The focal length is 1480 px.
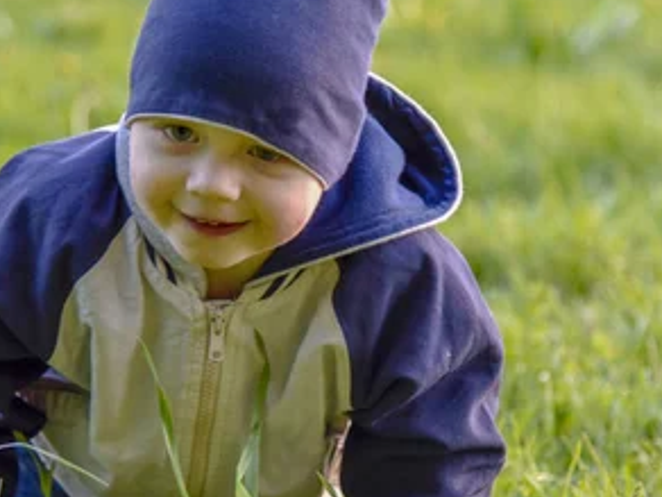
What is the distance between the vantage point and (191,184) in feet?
6.16

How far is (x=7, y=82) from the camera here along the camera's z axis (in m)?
5.14

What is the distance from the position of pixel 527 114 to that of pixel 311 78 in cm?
328

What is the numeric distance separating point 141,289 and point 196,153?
0.28 m

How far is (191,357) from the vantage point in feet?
6.94

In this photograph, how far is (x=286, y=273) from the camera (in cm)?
206

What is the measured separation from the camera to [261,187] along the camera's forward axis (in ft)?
6.25

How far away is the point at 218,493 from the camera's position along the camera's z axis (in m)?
2.24

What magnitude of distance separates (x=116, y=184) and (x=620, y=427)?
3.93 ft

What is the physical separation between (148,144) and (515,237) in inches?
81.8

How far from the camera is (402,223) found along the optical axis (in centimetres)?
203

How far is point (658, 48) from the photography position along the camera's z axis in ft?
20.4

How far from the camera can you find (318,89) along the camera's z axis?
1866 millimetres

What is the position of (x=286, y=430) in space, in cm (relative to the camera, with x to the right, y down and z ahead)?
(-6, 27, 216)

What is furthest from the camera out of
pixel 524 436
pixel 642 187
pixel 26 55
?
pixel 26 55

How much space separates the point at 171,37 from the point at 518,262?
6.79 feet

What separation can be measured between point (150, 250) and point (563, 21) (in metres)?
4.55

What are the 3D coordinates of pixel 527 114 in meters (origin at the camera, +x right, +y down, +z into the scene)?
(0.66, -0.45, 5.05)

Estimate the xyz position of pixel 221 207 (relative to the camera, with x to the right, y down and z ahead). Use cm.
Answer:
(-14, -5, 190)

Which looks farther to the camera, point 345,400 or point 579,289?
point 579,289

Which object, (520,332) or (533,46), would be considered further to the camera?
(533,46)

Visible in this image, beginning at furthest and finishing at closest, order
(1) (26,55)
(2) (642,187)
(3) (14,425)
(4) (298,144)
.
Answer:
(1) (26,55) > (2) (642,187) > (3) (14,425) > (4) (298,144)

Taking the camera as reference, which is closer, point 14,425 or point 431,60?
point 14,425
